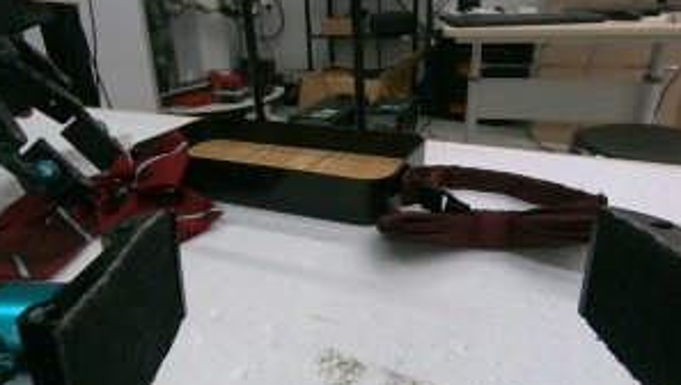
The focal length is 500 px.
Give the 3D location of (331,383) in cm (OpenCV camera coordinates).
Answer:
(-0.3, 7.0, 18.0)

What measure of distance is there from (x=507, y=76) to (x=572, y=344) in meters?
2.459

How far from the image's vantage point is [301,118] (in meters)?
1.683

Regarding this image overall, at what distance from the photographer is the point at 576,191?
0.293m

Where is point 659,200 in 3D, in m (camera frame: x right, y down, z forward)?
(0.203, 0.005, 0.320)

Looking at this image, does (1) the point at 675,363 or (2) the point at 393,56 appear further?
(2) the point at 393,56

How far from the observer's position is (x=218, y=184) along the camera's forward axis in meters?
0.329

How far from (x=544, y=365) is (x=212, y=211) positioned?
0.201m

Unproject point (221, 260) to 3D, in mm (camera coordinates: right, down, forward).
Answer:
(-64, 36, 265)

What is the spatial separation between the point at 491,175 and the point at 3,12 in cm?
30.8

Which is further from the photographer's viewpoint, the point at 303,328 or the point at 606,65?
the point at 606,65

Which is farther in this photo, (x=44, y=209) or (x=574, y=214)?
(x=44, y=209)

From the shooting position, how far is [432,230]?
10.29 inches

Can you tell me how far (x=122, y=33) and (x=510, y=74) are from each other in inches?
68.40

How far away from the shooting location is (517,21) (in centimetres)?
141.6

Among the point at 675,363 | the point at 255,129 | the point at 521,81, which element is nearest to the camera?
the point at 675,363

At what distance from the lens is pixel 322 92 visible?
8.996ft

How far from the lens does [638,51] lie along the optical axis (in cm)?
209.1

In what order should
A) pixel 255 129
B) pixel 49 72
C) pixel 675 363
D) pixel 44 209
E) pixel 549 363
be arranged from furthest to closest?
pixel 255 129
pixel 49 72
pixel 44 209
pixel 549 363
pixel 675 363

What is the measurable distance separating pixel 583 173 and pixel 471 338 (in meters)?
0.218

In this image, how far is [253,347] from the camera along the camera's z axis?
0.200 metres

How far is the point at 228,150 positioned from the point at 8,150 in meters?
0.167

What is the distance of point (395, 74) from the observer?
2.542m
